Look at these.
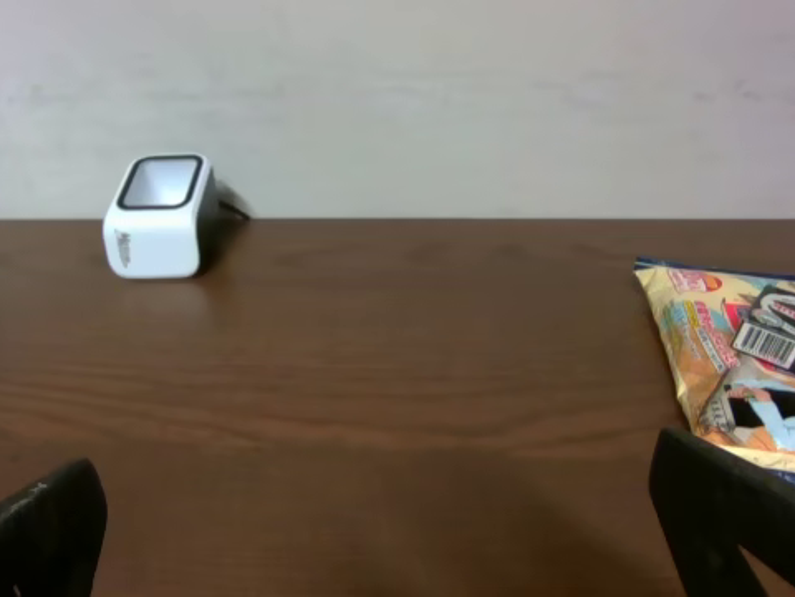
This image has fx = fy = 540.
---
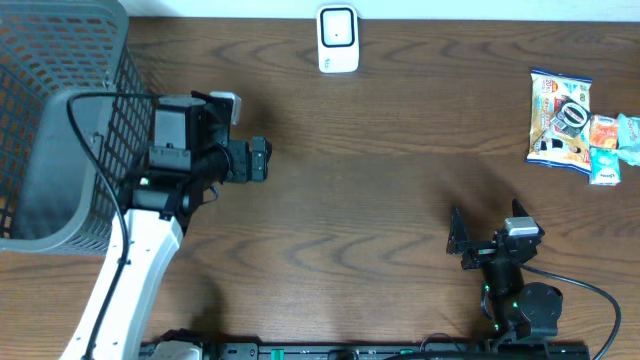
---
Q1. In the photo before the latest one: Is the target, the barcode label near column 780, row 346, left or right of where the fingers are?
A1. Right.

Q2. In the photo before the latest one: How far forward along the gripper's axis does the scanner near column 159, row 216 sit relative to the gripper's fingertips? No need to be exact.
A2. 400 millimeters.

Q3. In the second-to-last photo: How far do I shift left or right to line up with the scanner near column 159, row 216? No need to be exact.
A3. Left by 186 millimeters.

